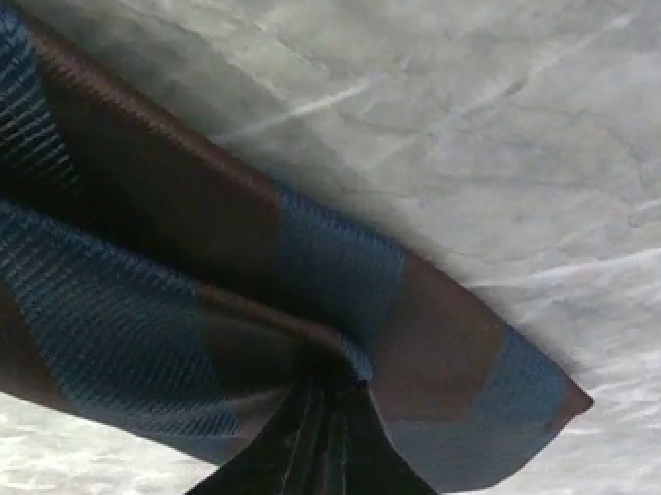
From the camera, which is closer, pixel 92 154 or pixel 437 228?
pixel 92 154

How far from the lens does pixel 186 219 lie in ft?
0.34

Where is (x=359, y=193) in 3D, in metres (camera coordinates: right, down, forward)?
(0.004, -0.007, 0.109)

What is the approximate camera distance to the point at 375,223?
0.12 meters

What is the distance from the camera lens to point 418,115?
0.321ft

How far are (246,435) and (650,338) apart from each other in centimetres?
7.8

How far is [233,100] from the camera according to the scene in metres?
0.09

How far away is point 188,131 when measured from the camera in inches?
3.69

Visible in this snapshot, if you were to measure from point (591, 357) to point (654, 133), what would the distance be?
68 mm

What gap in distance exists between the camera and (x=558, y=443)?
0.20m

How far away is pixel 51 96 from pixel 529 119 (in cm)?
5.3

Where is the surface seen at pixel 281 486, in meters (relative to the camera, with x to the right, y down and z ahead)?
(-0.005, 0.026, 0.090)

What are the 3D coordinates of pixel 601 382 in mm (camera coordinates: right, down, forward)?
(57, 28, 174)

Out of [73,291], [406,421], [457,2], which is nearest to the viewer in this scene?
[457,2]

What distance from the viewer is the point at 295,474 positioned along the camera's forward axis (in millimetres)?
94

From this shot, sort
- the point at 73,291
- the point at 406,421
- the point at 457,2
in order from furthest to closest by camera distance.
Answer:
the point at 406,421 → the point at 73,291 → the point at 457,2

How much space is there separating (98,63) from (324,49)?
2.3cm

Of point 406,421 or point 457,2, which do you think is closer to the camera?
point 457,2

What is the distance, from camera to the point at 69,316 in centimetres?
11.1

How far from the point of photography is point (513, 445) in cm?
19.2

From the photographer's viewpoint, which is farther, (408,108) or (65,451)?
(65,451)

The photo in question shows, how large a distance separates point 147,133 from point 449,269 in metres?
0.06
